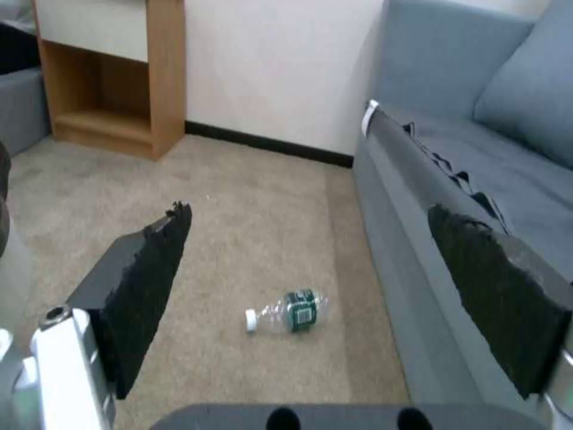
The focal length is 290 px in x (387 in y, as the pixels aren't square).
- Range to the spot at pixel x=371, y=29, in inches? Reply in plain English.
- The range from the camera to the spot at pixel x=371, y=29 is 48.1 inches.
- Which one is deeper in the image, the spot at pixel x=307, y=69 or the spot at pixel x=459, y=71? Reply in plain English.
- Depth comparison of the spot at pixel x=459, y=71 and the spot at pixel x=307, y=69: the farther is the spot at pixel x=307, y=69.
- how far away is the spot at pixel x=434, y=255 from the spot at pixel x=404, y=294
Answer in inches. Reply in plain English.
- A straight line from the spot at pixel x=404, y=294 to the spot at pixel x=434, y=255 would be 5.1 inches long.
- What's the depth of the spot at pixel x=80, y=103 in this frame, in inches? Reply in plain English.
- The spot at pixel x=80, y=103 is at a depth of 47.3 inches.
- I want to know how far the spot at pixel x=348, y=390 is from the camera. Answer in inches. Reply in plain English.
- The camera sees the spot at pixel x=348, y=390 at a depth of 21.4 inches.
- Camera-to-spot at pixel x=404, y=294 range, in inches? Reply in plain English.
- Relative to the camera, the spot at pixel x=404, y=294 sits at a depth of 23.5 inches.
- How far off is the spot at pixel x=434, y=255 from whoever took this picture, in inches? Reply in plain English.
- Along the camera's viewing axis, the spot at pixel x=434, y=255 is 19.3 inches out.
